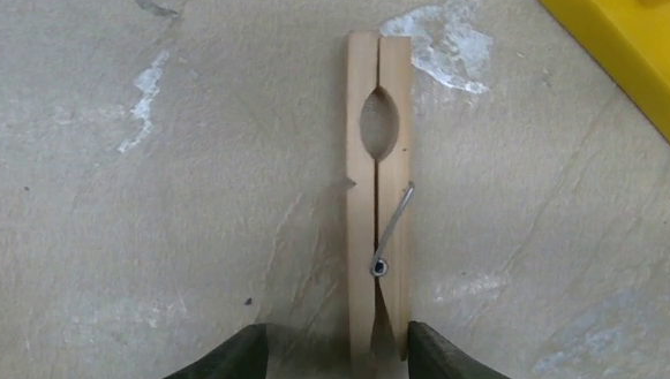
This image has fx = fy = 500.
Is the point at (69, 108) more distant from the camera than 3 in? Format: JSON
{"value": true}
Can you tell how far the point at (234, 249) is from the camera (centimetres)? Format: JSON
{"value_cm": 14.6}
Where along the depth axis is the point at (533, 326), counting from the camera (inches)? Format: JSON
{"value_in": 6.1}
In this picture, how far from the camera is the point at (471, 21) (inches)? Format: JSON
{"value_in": 5.5}
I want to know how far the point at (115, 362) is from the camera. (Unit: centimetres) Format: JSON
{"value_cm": 14.9}
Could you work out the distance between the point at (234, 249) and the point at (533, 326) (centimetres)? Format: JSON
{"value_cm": 9.6}
